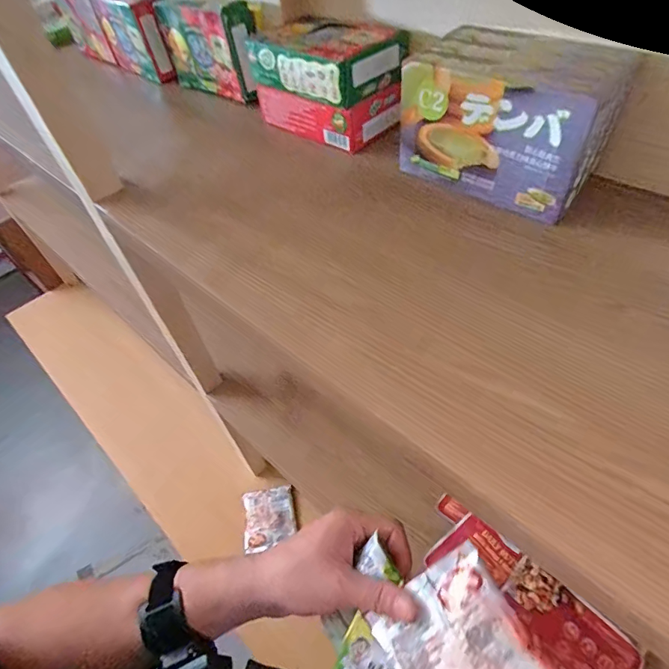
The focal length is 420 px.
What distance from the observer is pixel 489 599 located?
298 millimetres

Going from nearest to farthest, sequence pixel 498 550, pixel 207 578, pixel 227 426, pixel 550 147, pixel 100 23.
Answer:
pixel 550 147
pixel 207 578
pixel 498 550
pixel 100 23
pixel 227 426

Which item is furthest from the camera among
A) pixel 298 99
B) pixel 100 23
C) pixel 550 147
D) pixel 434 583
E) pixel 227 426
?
pixel 227 426

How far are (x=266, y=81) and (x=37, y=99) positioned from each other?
0.692 ft

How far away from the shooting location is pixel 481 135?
31.4 cm

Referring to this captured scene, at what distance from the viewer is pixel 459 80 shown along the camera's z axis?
0.990ft

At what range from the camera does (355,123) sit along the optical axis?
39.7 centimetres

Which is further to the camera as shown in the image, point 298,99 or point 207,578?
point 298,99

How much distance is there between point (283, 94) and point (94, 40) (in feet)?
1.407

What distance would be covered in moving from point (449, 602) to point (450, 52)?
1.353 ft

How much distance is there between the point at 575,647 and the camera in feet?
1.333

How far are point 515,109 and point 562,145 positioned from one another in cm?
4.0

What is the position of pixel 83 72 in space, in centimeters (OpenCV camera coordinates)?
(-39.5, -41.3, 65.9)

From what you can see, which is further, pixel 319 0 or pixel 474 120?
pixel 319 0

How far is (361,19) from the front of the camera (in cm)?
41.5

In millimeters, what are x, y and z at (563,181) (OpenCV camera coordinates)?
(161, -108, 295)

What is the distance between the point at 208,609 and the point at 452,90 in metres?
0.449

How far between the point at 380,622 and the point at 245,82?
55.4cm

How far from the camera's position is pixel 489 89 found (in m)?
0.292

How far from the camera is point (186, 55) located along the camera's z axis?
20.63 inches

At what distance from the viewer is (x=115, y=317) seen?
137.8 centimetres

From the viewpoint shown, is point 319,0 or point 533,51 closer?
point 533,51

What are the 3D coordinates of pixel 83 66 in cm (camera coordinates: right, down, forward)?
(-39.6, -42.3, 66.2)
